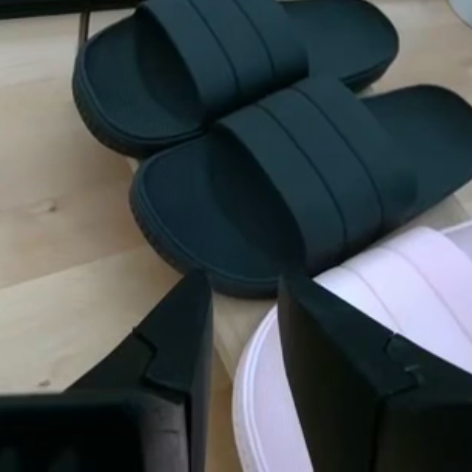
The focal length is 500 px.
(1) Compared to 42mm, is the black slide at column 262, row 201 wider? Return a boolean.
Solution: True
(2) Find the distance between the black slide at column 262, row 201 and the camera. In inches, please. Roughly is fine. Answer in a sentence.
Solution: The camera is separated from the black slide at column 262, row 201 by 10in.
